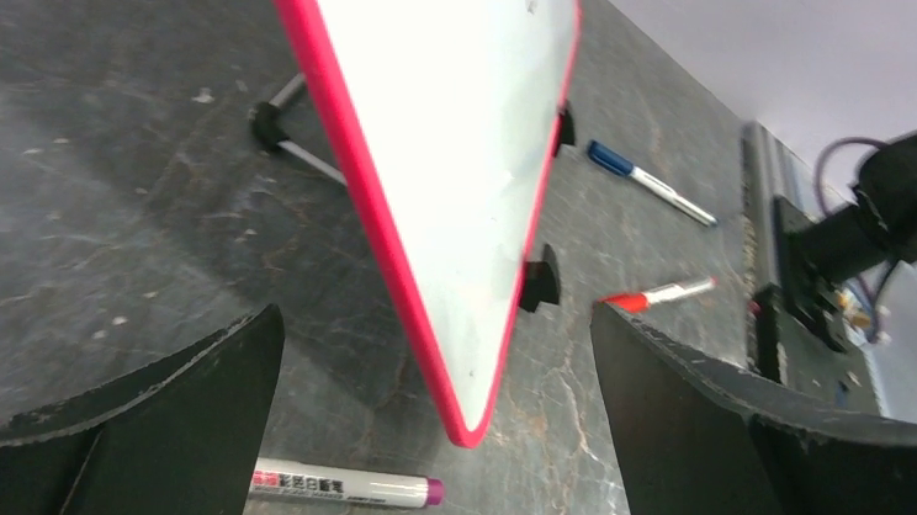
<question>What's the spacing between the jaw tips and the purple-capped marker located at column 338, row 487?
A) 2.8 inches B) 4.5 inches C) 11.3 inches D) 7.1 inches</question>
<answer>A</answer>
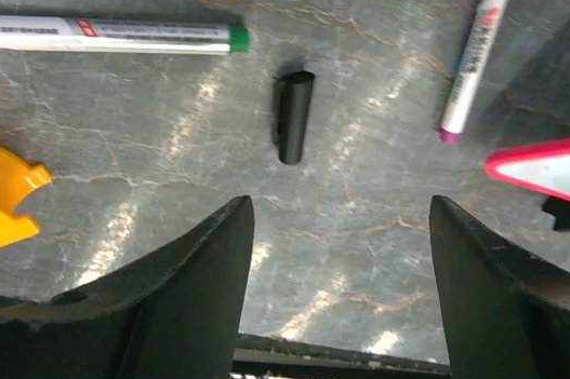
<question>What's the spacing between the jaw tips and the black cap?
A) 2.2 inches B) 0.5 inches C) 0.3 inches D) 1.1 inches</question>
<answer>A</answer>
